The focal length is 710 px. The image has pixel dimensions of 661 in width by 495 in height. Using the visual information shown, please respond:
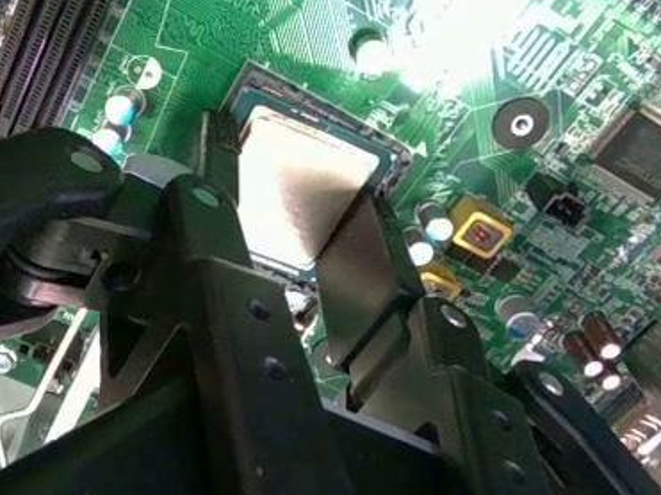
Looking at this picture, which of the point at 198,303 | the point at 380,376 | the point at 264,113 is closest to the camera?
the point at 198,303

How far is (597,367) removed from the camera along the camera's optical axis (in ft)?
0.603

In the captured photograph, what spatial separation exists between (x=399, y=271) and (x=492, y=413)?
3.9cm

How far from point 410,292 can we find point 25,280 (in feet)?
0.216

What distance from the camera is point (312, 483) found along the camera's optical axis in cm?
7.0

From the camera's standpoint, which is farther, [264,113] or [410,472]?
[264,113]

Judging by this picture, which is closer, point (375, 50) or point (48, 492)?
point (48, 492)

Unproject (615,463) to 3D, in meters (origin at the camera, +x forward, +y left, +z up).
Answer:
(0.113, -0.043, -0.033)

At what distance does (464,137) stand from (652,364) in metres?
0.079

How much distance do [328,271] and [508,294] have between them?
0.053 metres

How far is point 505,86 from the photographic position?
0.154m

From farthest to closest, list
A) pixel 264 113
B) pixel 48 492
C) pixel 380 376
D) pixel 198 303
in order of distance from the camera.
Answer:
pixel 264 113, pixel 380 376, pixel 198 303, pixel 48 492

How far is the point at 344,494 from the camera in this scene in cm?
7.1

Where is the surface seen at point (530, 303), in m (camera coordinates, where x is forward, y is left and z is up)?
(0.183, -0.049, -0.014)

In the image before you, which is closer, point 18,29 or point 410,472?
point 410,472

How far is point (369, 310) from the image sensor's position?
0.133 meters

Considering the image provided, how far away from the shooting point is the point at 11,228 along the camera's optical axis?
86 mm

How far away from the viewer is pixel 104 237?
0.101 m

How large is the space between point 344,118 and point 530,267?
0.062 metres

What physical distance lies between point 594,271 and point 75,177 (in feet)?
0.433

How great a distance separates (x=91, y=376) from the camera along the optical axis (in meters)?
0.165

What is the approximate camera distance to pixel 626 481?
4.31 inches

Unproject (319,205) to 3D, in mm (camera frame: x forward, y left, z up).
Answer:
(157, 3, 9)
